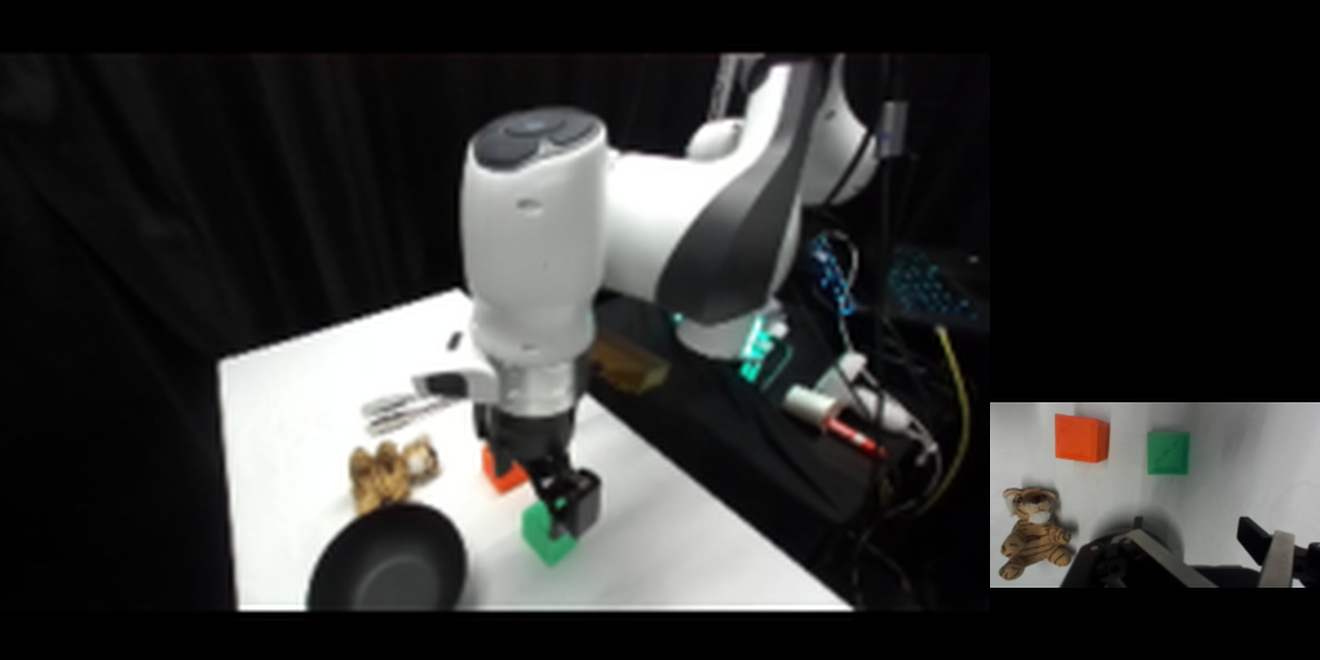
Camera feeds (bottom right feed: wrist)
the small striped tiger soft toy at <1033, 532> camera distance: 0.27 meters.
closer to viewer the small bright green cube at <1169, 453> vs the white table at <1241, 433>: The small bright green cube.
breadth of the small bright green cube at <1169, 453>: 0.05 meters.
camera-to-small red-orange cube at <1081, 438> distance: 0.22 meters.
